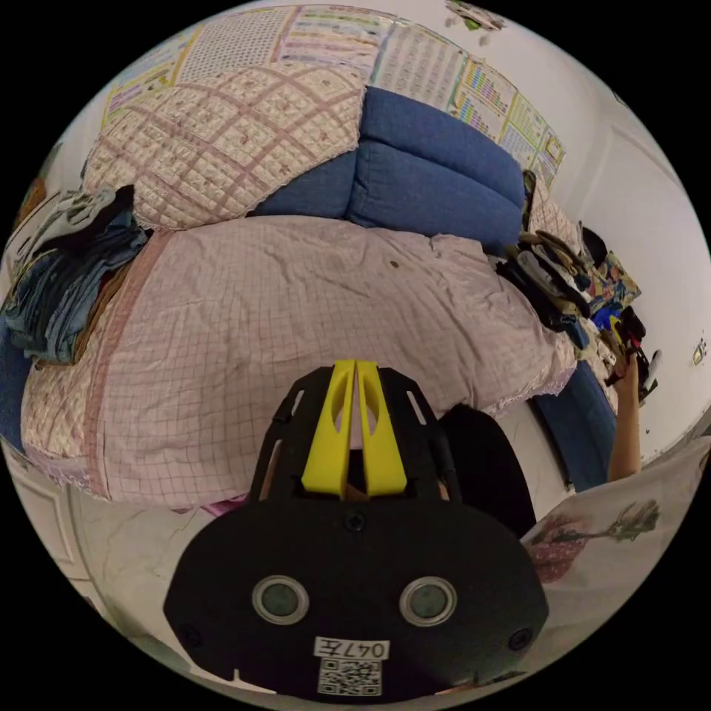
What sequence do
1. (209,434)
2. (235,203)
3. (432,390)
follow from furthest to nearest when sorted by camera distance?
(235,203) > (432,390) > (209,434)

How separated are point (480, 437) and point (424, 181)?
87.20 inches

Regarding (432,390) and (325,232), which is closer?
(432,390)

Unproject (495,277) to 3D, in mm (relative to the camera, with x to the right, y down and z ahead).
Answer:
(1524, -964, 1941)

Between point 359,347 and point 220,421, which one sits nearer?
point 220,421

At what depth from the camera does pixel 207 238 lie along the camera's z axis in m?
1.10

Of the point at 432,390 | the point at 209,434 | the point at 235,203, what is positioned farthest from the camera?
the point at 235,203

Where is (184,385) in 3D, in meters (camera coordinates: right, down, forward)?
(-0.682, 0.087, 0.632)

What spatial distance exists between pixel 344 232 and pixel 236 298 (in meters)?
1.14

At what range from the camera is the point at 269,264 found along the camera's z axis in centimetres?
110.7

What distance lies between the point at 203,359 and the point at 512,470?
1404 mm

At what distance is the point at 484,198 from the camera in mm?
1751

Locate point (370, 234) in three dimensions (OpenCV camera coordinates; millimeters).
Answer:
(89, -1163, 1677)

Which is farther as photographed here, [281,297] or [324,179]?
[324,179]

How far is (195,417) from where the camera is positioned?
0.59 m

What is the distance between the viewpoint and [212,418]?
0.60 m

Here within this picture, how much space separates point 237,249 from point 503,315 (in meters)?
2.10

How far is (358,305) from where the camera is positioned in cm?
107.3

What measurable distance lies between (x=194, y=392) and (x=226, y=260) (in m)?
0.89

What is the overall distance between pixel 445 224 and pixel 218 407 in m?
2.51

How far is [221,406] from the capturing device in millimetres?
635

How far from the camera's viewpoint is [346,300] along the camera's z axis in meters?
1.07

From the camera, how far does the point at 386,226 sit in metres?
1.81
